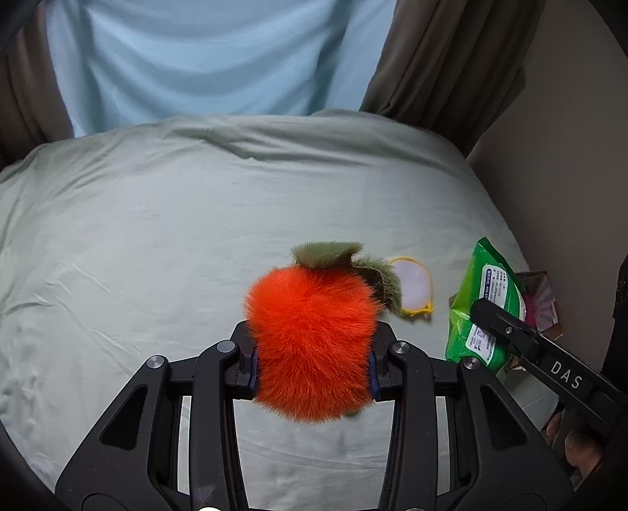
Let me know the depth of the spot at column 348, row 41.
58 centimetres
What's the distance between the spot at column 417, row 361 and the spot at column 114, row 258?
42 centimetres
Please verify whether the lens is less than 20 centimetres from the spot at column 163, row 326.
no
